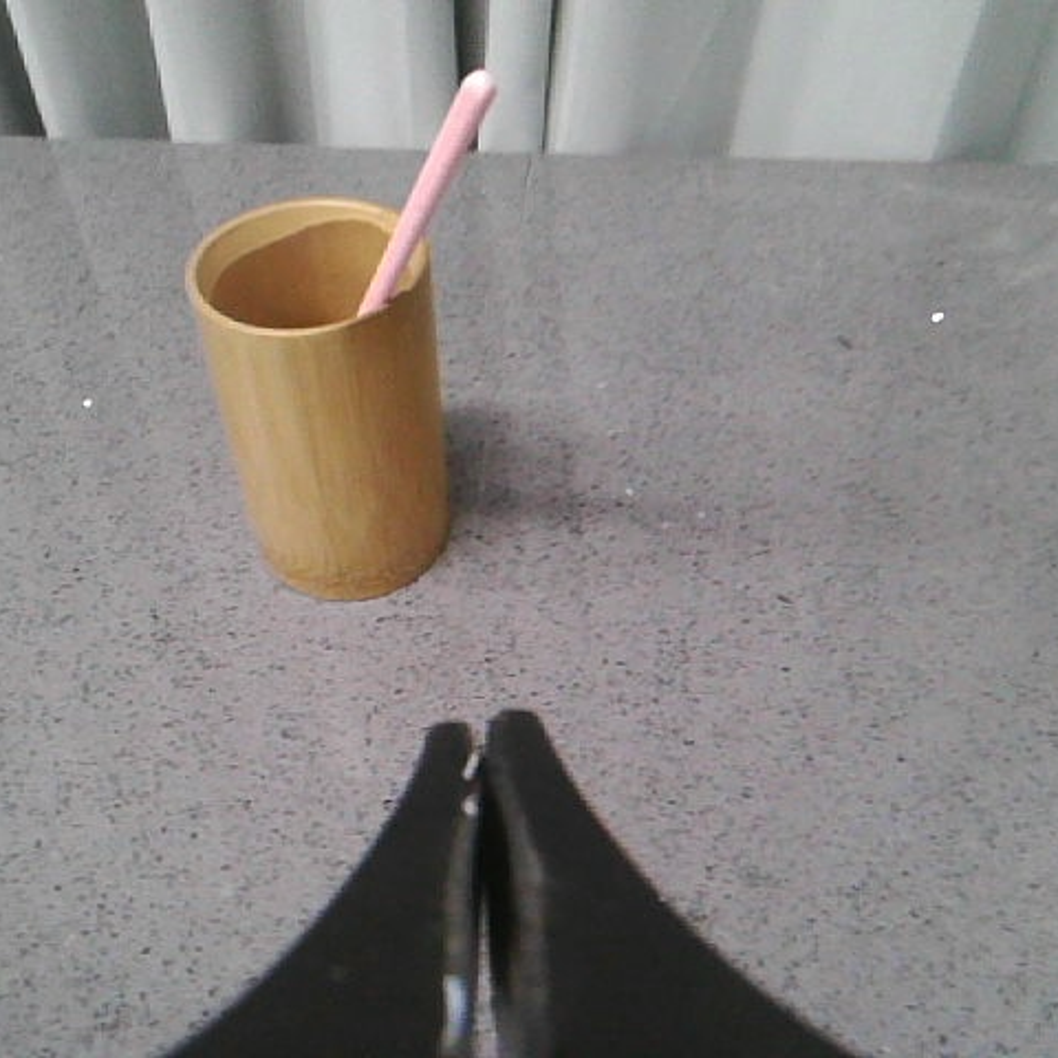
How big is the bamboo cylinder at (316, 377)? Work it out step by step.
Real size ≈ 14.8 cm
Edge pixels: (302, 199), (335, 599)
Size in pixels = √((335 - 302)² + (599 - 199)²) = 401 px
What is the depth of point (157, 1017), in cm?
31.4
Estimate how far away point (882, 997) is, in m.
0.313
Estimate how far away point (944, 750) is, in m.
0.369
